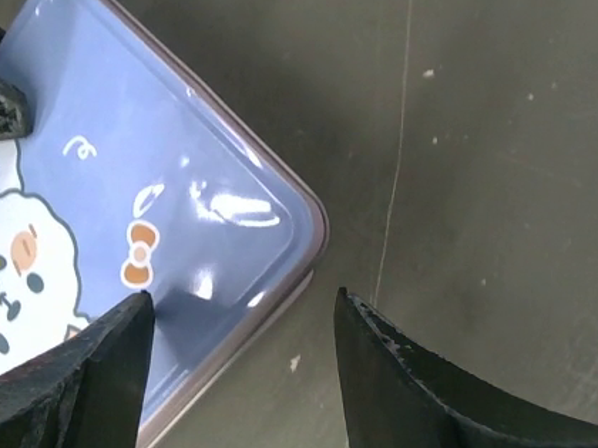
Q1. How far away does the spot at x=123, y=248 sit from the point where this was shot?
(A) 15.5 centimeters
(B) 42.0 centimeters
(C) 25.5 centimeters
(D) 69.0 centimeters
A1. A

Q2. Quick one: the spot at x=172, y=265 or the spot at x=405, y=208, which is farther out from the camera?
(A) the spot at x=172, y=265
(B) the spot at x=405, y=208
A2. B

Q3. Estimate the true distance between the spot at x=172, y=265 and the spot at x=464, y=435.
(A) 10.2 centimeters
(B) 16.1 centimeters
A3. A

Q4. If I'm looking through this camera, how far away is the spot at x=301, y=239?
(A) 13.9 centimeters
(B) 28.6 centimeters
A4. A

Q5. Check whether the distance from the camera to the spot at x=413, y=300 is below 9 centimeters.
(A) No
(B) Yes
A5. A

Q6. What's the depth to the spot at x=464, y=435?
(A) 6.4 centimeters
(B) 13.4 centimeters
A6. A

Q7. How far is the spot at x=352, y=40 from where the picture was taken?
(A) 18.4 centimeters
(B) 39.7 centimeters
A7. A

